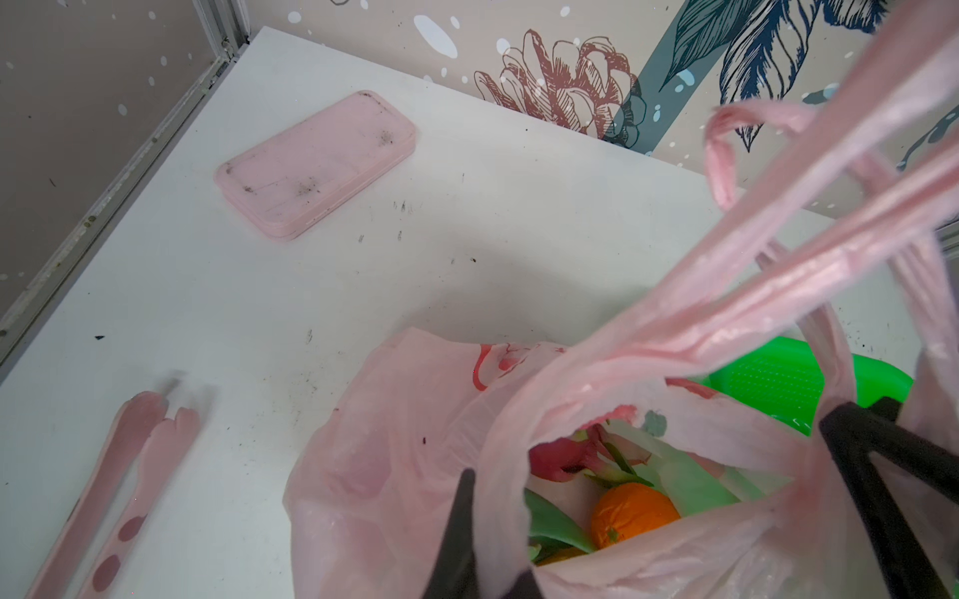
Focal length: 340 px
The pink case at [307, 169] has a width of 0.092 meters.
